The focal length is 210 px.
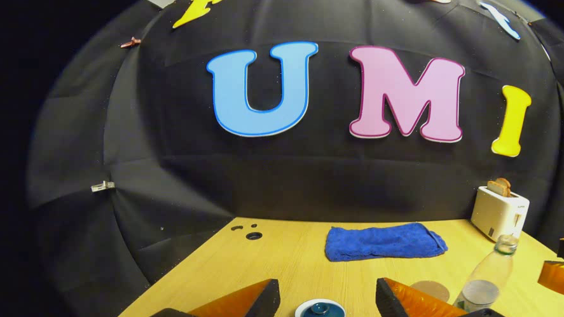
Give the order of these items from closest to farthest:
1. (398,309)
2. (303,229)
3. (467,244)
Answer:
(398,309)
(467,244)
(303,229)

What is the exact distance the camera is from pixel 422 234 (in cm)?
43.1

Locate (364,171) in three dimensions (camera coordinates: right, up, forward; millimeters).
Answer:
(237, -38, 556)

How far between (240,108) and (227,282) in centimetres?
51.6

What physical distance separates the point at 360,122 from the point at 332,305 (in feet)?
1.594

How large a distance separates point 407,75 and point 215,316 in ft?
2.070

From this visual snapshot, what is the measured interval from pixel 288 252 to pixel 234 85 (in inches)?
22.08

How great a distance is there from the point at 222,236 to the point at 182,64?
27.13 inches

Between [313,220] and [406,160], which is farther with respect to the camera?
[313,220]

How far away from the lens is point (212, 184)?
701mm

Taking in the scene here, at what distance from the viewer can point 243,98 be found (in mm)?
569

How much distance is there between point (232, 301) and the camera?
3.78 inches

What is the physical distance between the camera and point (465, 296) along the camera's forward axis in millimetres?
104

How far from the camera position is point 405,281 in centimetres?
28.8

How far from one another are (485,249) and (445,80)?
1.884 ft

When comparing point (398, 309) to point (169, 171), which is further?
point (169, 171)

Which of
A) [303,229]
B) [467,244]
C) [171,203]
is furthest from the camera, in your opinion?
[171,203]

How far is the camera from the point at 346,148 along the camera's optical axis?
0.549 meters

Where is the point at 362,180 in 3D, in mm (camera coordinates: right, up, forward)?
(238, -69, 565)

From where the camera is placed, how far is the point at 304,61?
505mm

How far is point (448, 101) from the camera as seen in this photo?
418mm

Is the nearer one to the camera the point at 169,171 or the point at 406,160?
the point at 406,160

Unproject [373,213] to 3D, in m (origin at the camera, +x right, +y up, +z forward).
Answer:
(0.295, -0.201, 0.588)
